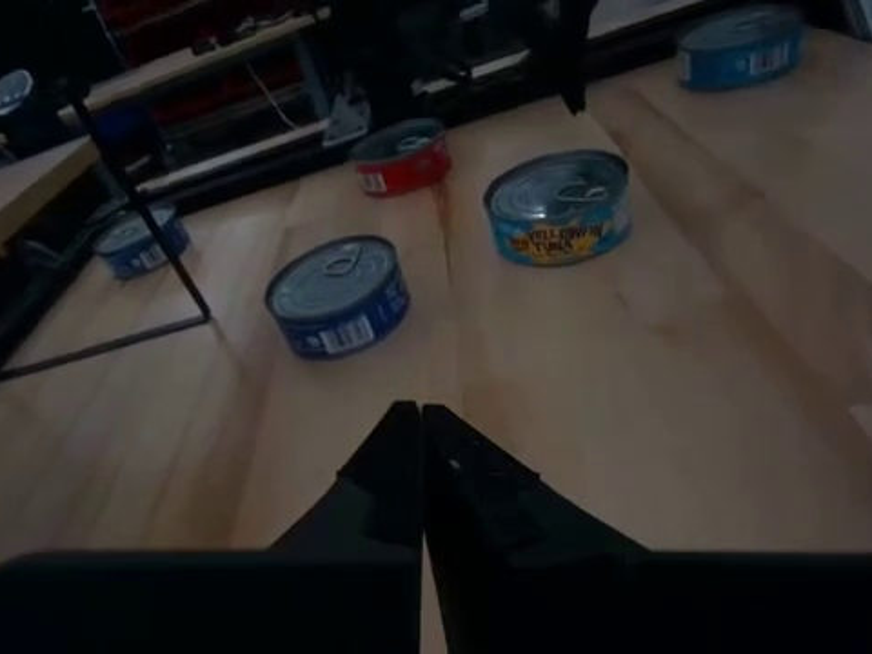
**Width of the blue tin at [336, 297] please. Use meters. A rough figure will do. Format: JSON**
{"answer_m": 0.08}

